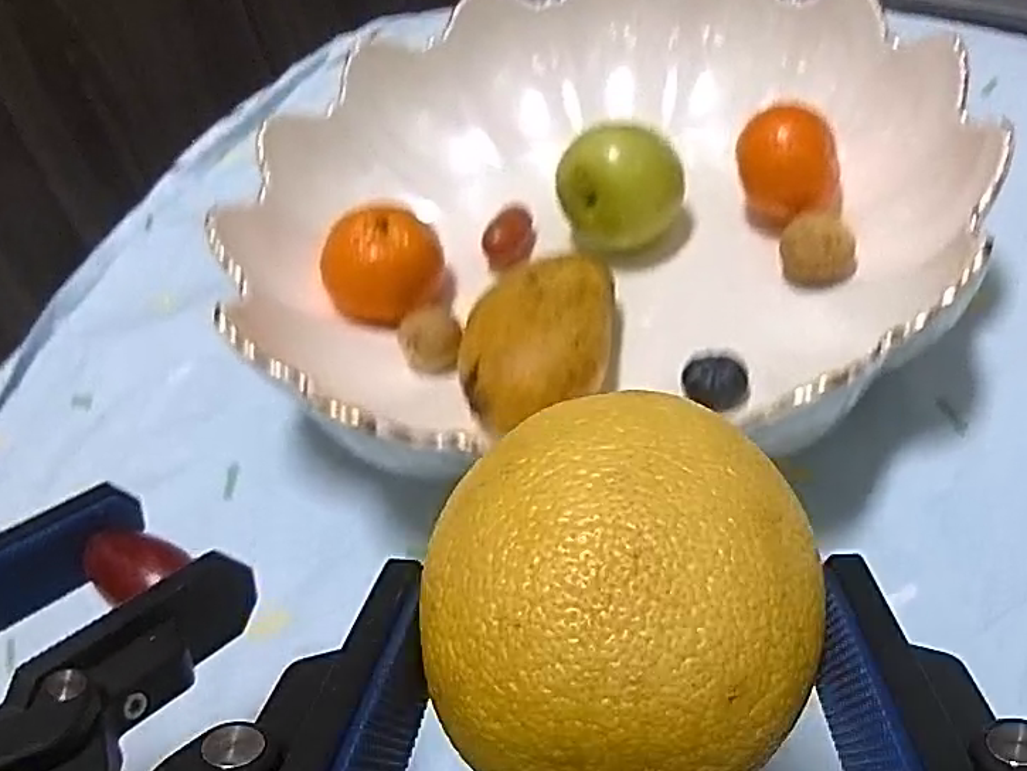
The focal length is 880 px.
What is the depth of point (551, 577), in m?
0.094
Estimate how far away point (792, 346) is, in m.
0.296
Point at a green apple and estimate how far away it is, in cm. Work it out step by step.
Pixel: (621, 184)
Opposite edges: (555, 187), (684, 187)
Size in pixels = 684 - 555 = 129 px
Real size: about 4.8 cm
Distance = focal length * real size / size in pixels = 880 * 4.8 / 129 = 32.7 cm
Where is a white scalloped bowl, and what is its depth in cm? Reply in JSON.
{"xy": [455, 126], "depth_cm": 38.9}
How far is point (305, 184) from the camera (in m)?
0.341
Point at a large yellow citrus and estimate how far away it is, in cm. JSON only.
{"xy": [621, 587], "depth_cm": 9.2}
